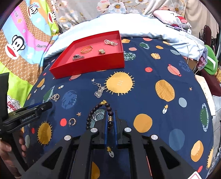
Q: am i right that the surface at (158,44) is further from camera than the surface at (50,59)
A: nope
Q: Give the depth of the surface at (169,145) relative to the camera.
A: approx. 101 mm
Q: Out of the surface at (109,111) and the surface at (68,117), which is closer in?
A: the surface at (109,111)
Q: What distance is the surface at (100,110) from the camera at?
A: approx. 168 mm
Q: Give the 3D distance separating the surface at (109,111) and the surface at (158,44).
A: approx. 362 mm
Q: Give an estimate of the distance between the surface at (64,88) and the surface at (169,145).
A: approx. 284 mm
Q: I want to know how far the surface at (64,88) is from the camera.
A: approx. 222 mm
